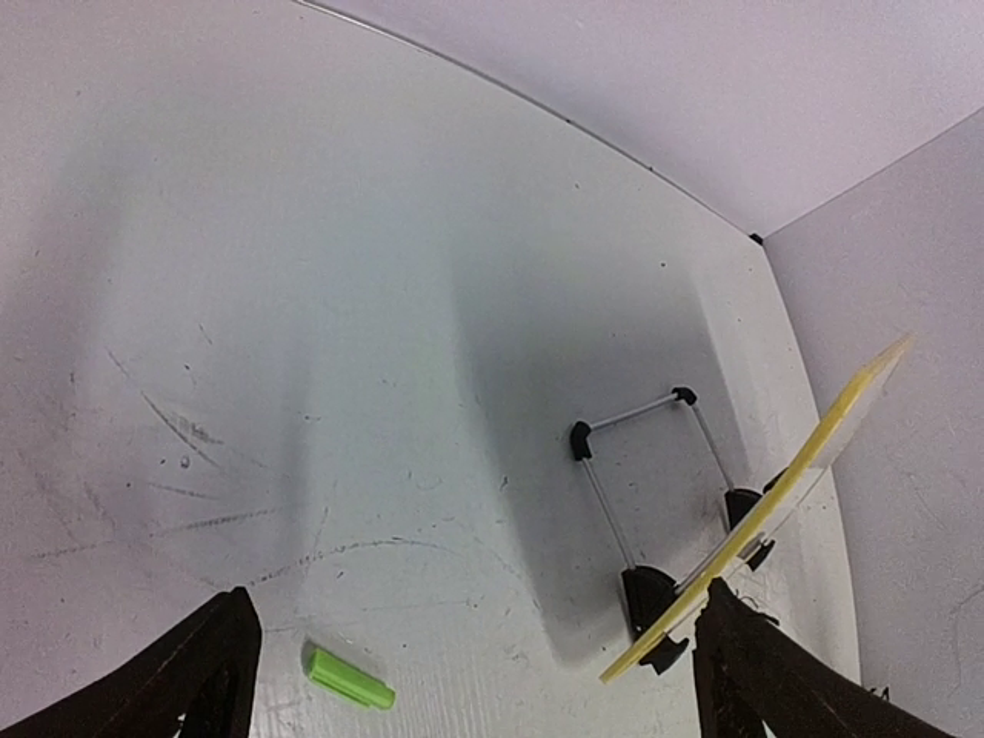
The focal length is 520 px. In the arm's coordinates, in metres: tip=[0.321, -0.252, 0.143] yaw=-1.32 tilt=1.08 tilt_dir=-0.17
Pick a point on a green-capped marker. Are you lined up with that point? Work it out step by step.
Green-capped marker: pixel (329, 672)
Going straight down, the gripper lands at: (279, 609)
Offset right in the picture ≈ 0.021 m
Offset up in the picture ≈ -0.025 m
Picture right, in the arm's axes = (cos(yaw), sin(yaw)) = (cos(-1.32), sin(-1.32)) = (0.248, -0.969)
Picture up, in the arm's axes = (-sin(yaw), cos(yaw)) = (0.969, 0.248)
Move = offset right × picture right + offset up × picture up = 0.021 × (0.248, -0.969) + (-0.025) × (0.969, 0.248) = (-0.019, -0.027) m
New position = tip + move = (0.321, -0.252) + (-0.019, -0.027) = (0.302, -0.279) m
Distance to move = √((-0.019)² + (-0.027)²) = 0.033 m
Lined up (within 0.02 m)? 0.033 ≥ 0.02, so no
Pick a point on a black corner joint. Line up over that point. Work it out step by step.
Black corner joint: pixel (578, 434)
Going straight down, the gripper lands at: (279, 609)
Offset right in the picture ≈ 0.173 m
Offset up in the picture ≈ 0.115 m
Picture right, in the arm's axes = (cos(yaw), sin(yaw)) = (cos(-1.32), sin(-1.32)) = (0.248, -0.969)
Picture up, in the arm's axes = (-sin(yaw), cos(yaw)) = (0.969, 0.248)
Move = offset right × picture right + offset up × picture up = 0.173 × (0.248, -0.969) + 0.115 × (0.969, 0.248) = (0.154, -0.139) m
New position = tip + move = (0.321, -0.252) + (0.154, -0.139) = (0.475, -0.391) m
Distance to move = √(0.154² + (-0.139)²) = 0.207 m
Already lined up (within 0.02 m)? 0.207 ≥ 0.02, so no
